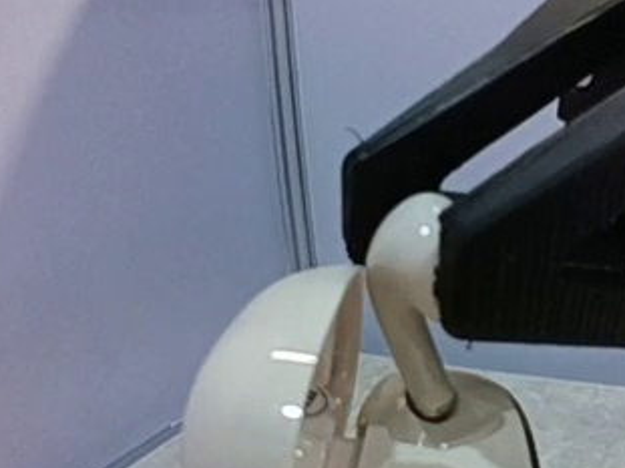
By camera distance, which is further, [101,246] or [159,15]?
[159,15]

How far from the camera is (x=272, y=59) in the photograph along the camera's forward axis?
94.6 cm

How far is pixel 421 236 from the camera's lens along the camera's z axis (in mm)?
83

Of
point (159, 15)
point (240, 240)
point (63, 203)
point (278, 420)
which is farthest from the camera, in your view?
point (240, 240)

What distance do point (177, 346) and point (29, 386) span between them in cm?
21.3

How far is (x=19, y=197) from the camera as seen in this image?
0.631m

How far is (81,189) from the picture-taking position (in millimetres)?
693

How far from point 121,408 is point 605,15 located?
28.71 inches

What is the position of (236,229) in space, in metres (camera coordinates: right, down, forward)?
(-0.101, -0.005, 0.901)

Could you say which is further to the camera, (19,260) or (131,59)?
(131,59)

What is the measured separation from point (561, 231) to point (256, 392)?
0.039 meters

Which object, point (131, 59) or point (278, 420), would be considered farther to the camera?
point (131, 59)

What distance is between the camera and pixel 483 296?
0.077 meters

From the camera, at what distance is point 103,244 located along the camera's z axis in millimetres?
722

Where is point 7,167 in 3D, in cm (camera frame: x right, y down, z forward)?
(-29.7, -6.5, 61.9)

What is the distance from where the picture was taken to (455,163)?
96 mm

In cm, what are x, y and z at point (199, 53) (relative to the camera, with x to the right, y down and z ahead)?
(-14.4, -22.4, 83.0)

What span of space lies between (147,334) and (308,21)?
18.60 inches

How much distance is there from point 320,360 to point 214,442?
0.016m

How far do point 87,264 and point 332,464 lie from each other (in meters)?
0.672

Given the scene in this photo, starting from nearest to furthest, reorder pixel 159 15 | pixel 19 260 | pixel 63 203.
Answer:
pixel 19 260 < pixel 63 203 < pixel 159 15

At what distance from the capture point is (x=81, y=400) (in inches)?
27.34

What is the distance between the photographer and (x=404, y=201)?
8.9 centimetres
